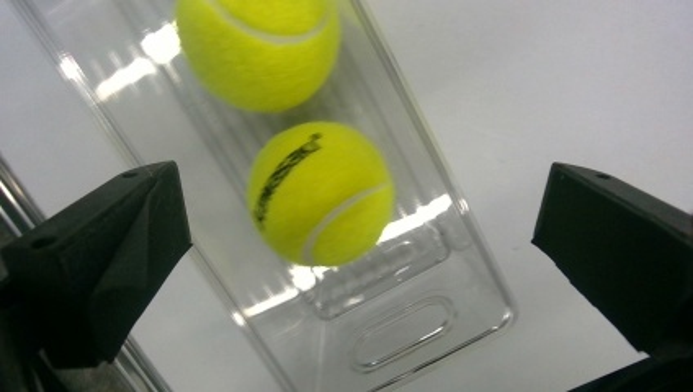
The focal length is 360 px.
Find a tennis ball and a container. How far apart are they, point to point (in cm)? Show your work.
Tennis ball: pixel (321, 188), depth ~ 13.4 cm
Container: pixel (352, 325), depth ~ 22.3 cm
Difference in the image plane ~ 8.6 cm
Depth difference = 22.3 - 13.4 = 8.9 cm
Straight-line distance = sqrt(difference in the image plane**2 + depth difference**2) = sqrt(8.6**2 + 8.9**2) = 12.4 cm
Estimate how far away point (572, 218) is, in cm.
8.1
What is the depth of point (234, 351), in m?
0.224
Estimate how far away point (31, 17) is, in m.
0.180
